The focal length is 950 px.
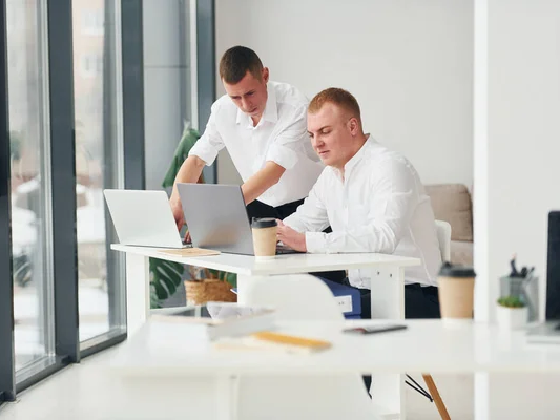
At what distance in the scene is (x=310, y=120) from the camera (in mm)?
3921

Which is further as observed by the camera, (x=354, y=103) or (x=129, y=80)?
(x=129, y=80)

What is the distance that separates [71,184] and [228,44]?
2.67m

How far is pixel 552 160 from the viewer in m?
2.79

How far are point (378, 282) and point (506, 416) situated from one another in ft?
2.83

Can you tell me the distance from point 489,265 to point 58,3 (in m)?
3.05

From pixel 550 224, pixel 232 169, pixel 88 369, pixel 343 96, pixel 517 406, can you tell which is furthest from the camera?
pixel 232 169

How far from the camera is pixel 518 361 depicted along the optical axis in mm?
1950

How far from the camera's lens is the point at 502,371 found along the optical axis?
75.5 inches

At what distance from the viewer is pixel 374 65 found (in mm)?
7430

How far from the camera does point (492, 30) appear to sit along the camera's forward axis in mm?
2747

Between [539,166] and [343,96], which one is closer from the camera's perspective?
[539,166]

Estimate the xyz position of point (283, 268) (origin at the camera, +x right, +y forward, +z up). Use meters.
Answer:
(0.01, 3.33, -0.20)

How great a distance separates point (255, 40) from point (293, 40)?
0.30 m

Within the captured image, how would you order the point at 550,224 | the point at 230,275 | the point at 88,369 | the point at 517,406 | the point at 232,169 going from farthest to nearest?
1. the point at 232,169
2. the point at 230,275
3. the point at 88,369
4. the point at 517,406
5. the point at 550,224

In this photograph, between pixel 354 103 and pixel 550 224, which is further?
pixel 354 103

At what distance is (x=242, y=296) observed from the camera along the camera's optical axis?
132 inches

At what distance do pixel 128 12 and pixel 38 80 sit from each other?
1.09 meters

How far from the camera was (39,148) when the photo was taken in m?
4.92

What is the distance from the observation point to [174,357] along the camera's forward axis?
201 cm

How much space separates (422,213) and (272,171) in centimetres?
91

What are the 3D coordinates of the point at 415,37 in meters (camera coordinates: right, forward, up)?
(1.05, 7.41, 1.34)

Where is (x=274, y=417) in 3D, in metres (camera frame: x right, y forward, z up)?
(-0.01, 2.59, -0.56)
